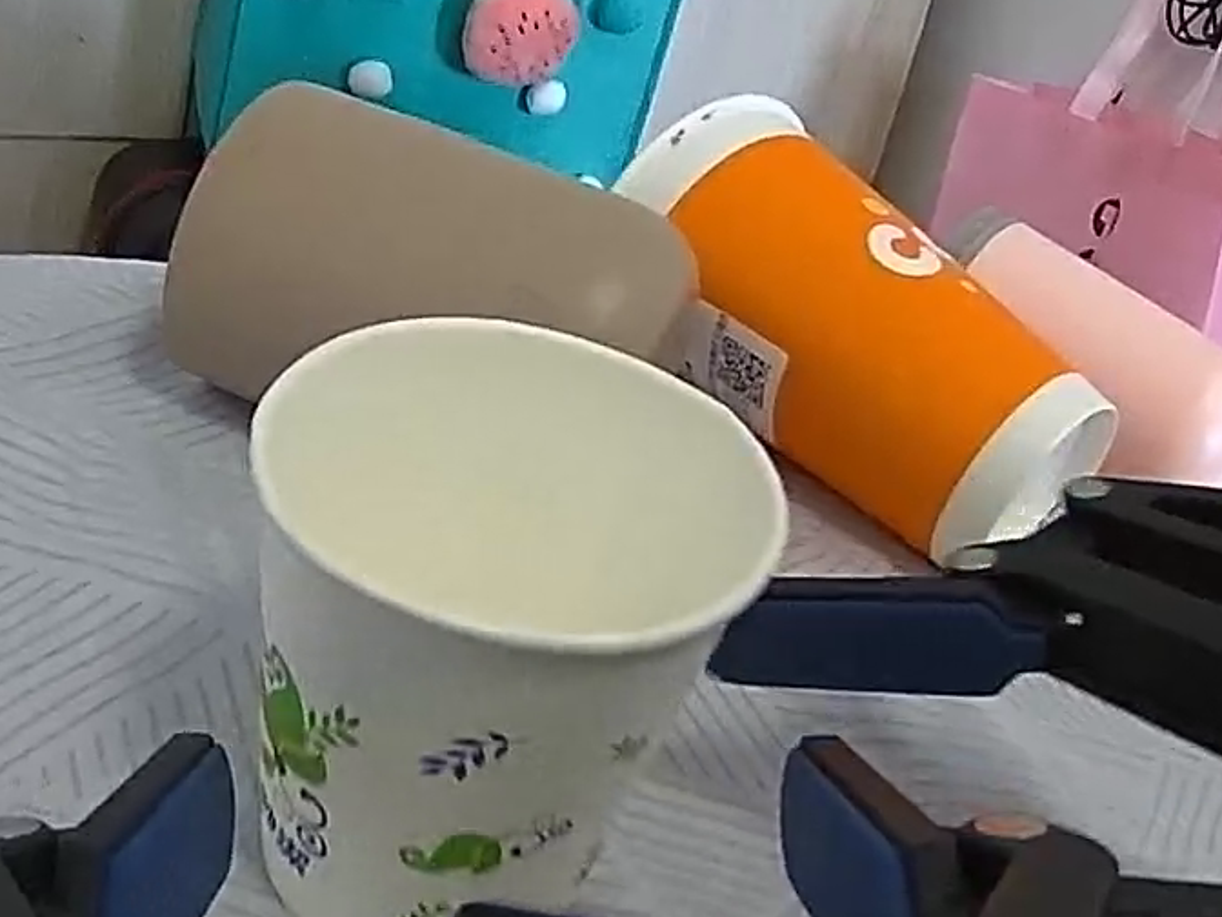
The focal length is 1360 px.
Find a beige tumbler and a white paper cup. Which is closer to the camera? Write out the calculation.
Beige tumbler: at (424, 270), depth ≈ 27.0 cm
White paper cup: at (479, 634), depth ≈ 14.2 cm
Depths: 14.2 < 27.0
Closer to the camera: white paper cup
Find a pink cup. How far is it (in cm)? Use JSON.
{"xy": [1133, 342], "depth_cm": 36.9}
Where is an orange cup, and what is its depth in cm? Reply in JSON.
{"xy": [879, 342], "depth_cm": 31.6}
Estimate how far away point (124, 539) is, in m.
0.26
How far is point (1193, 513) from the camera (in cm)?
18.8
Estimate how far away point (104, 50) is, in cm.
90.7
